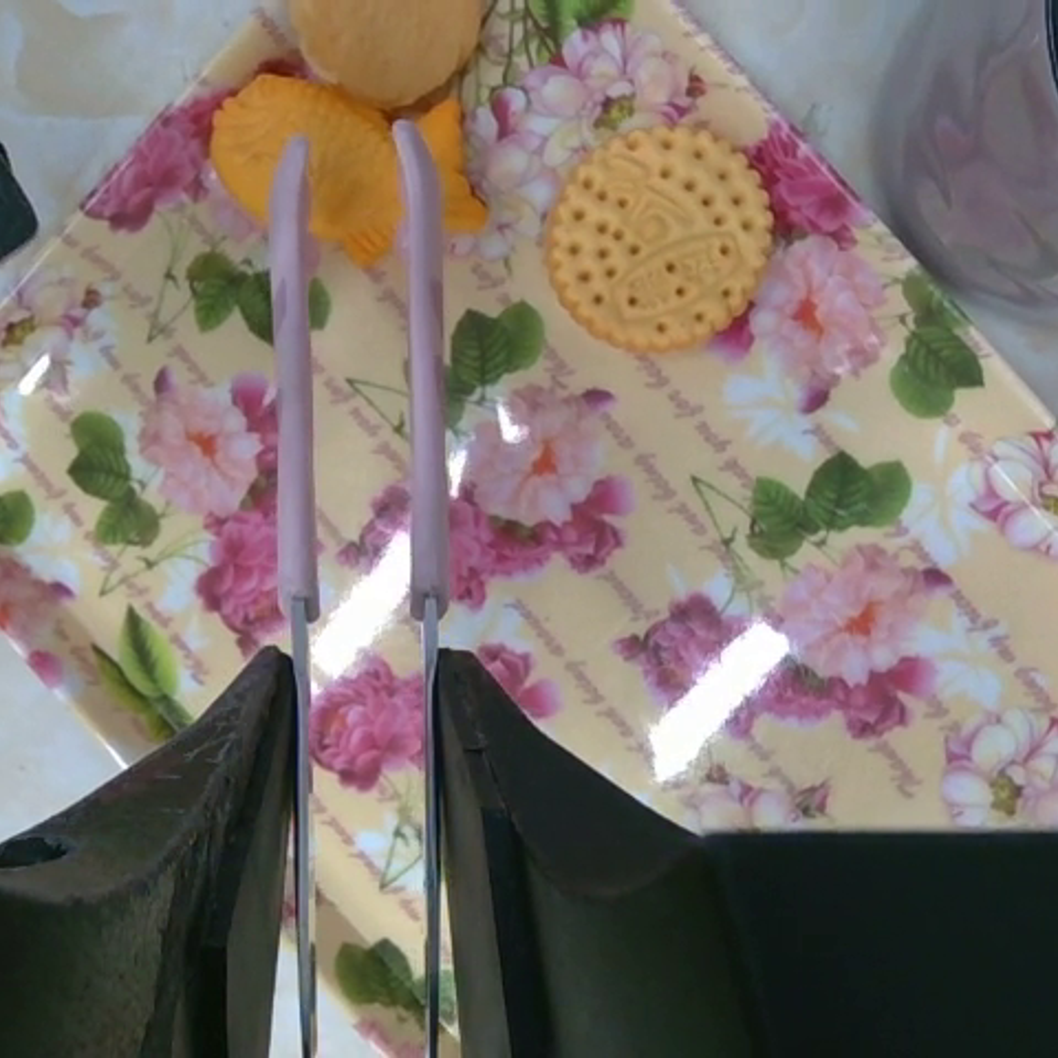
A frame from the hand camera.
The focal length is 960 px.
Query: Would panning the wrist camera slightly left bring the orange snack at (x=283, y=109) nearer the image centre?
Result: yes
Query: In this frame rotated by 180 degrees, is the orange snack to the left or right of the biscuit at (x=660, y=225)?
Result: right
